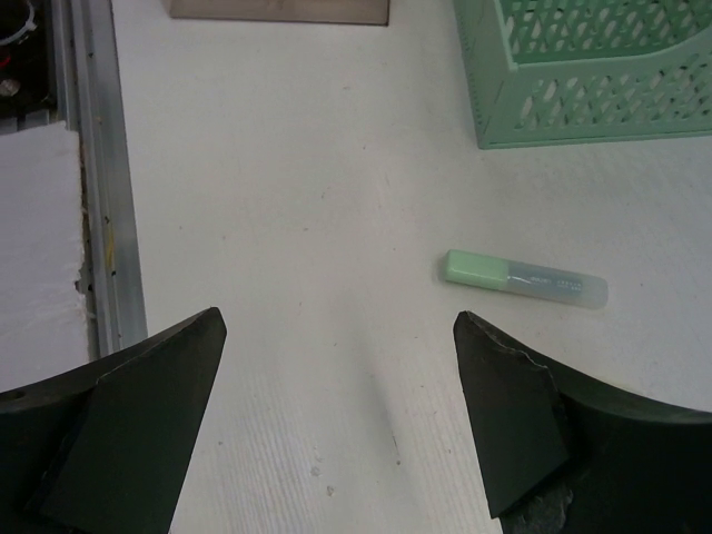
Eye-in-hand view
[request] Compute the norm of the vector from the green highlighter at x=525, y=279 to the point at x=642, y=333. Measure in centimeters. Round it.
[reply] 9
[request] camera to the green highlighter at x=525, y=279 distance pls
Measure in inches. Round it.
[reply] 12
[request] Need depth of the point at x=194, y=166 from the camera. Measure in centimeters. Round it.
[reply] 37
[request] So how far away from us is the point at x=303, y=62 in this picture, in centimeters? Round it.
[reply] 41
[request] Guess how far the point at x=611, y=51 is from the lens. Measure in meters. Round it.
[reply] 0.39
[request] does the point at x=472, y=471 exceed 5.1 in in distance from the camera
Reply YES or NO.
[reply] YES
